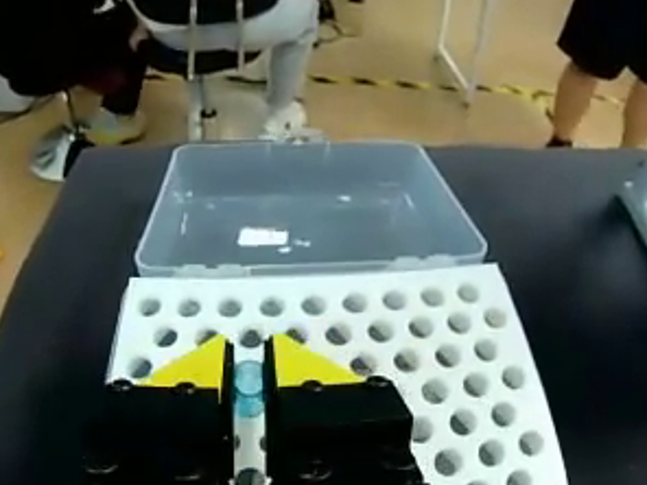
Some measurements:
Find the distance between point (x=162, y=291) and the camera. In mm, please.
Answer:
144 mm
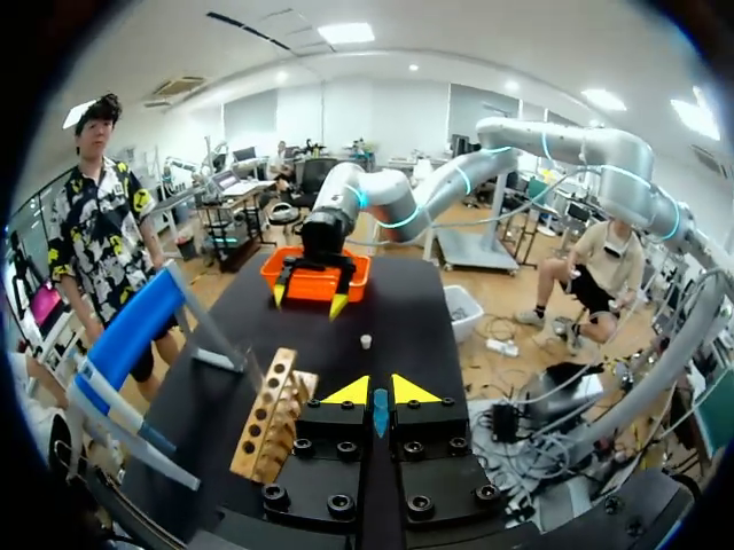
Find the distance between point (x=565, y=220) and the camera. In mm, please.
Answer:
2292 mm
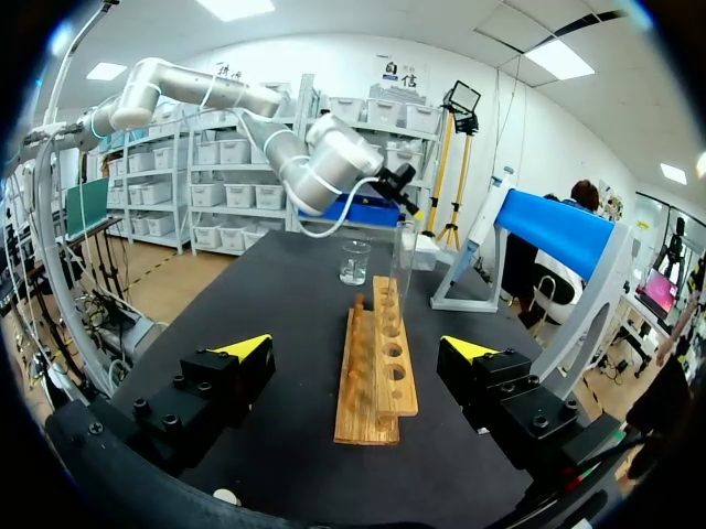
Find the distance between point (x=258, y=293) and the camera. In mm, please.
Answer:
431 mm
